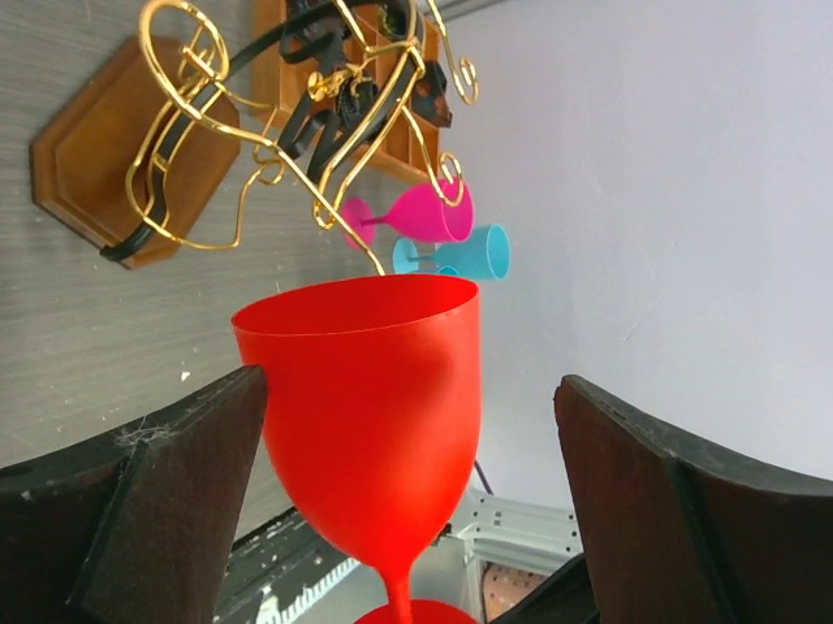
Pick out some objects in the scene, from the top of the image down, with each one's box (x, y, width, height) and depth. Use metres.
- wooden box: [253, 0, 188, 185], 0.556 m
- pink plastic goblet: [341, 178, 134, 66], 0.639 m

